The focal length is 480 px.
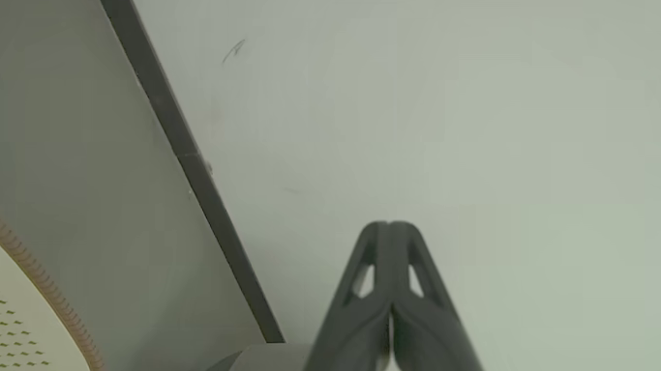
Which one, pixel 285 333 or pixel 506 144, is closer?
pixel 506 144

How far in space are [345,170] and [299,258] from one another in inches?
9.31

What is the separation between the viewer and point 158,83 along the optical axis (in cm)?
82.2

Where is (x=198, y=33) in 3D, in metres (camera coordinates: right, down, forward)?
(-0.202, -0.238, 0.759)

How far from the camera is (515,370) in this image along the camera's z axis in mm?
1021

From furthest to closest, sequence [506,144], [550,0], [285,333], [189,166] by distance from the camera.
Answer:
[285,333], [189,166], [506,144], [550,0]

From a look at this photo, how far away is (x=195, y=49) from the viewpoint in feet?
2.55

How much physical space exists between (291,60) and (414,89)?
198mm

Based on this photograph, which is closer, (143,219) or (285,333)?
(143,219)

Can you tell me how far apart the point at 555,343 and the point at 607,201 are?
0.37 m

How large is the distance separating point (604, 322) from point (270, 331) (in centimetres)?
72.0

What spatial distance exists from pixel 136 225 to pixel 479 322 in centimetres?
66.2

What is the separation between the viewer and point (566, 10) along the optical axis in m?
0.61

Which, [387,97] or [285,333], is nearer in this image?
[387,97]

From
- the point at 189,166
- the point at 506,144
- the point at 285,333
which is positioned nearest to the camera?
the point at 506,144

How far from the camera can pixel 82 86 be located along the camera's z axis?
72.2cm

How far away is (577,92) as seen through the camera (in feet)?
2.18

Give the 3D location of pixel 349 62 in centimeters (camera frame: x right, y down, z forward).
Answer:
(3.1, -19.1, 72.9)

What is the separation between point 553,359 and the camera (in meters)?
0.98

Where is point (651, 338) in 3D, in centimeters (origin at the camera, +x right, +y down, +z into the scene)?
(65.3, 31.7, 88.6)

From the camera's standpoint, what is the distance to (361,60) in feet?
2.37

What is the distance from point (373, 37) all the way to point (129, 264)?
0.53 metres

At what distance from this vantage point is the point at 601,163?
71.5 centimetres
